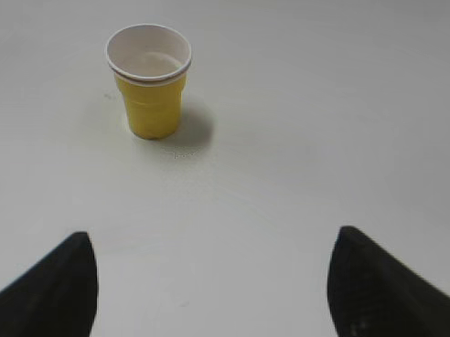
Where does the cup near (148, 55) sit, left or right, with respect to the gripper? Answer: I'd say left.
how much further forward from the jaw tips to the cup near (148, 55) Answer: That'd be 30.7 centimeters.
